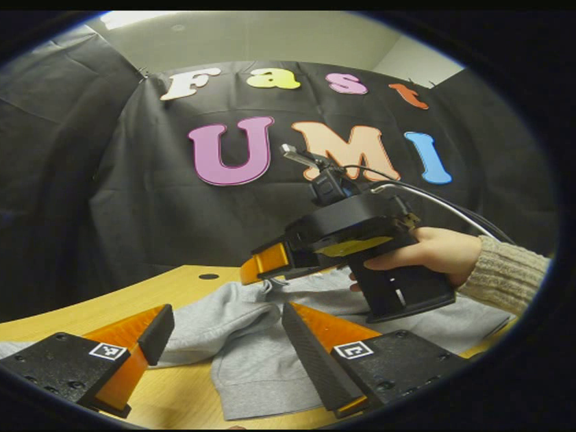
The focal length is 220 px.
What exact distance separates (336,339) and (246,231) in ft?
2.171

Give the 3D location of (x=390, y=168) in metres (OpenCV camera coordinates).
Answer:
(0.445, -0.226, 0.836)

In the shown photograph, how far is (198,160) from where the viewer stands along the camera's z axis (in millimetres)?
755

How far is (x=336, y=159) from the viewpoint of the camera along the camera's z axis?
78.5cm

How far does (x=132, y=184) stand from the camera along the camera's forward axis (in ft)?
2.331

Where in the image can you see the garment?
(251, 357)

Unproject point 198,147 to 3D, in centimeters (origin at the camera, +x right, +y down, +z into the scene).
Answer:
(-33.5, -31.1, 76.3)

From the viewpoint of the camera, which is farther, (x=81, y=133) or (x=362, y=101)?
(x=362, y=101)

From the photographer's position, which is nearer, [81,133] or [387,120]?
[81,133]

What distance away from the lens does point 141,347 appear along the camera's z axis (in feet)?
0.224

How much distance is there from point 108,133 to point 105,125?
0.050 metres

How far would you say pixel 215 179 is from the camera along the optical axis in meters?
0.748

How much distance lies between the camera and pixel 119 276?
65.1 cm

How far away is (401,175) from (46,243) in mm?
1399

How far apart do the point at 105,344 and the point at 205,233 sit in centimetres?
70.9

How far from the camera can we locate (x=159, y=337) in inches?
3.55

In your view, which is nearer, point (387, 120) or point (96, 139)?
point (96, 139)

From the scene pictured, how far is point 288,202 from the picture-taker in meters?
0.741

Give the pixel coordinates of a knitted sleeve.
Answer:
[504,274]
